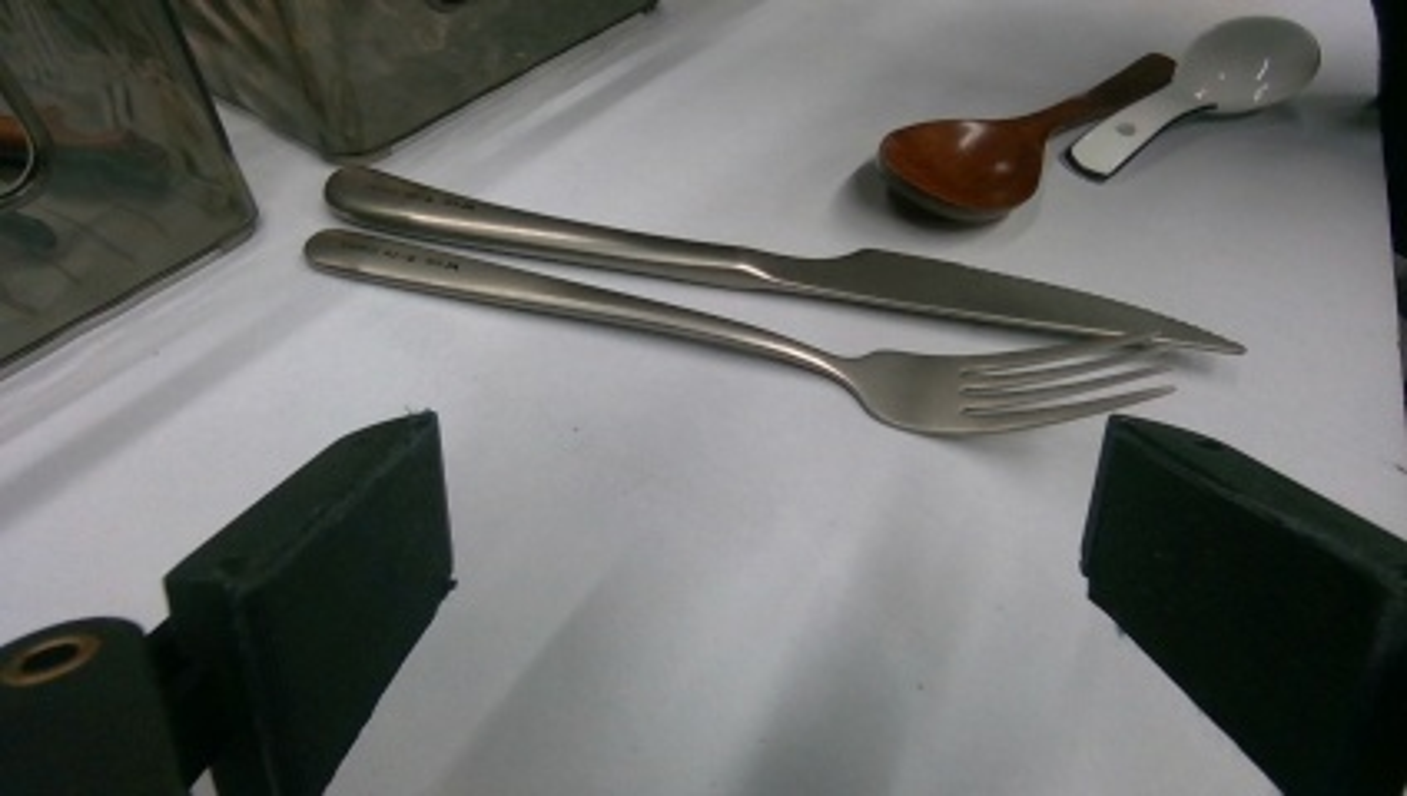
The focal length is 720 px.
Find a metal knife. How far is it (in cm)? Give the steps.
Position in the image: (877, 276)
Opposite edges: (325, 192), (1219, 336)
Apparent size = √((1219 − 325)² + (336 − 192)²) = 906 px
Physical size ≈ 22.7 cm
Depth = focal length × physical size / apparent size = 720 × 22.7 / 906 = 18.0 cm
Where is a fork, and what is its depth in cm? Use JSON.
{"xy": [983, 393], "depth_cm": 16.6}
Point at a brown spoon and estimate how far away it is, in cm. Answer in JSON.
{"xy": [960, 164], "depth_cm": 21.1}
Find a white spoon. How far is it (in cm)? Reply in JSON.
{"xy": [1249, 64], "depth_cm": 26.8}
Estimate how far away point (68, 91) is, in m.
0.13
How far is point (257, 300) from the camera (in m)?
0.16
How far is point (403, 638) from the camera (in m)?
0.08
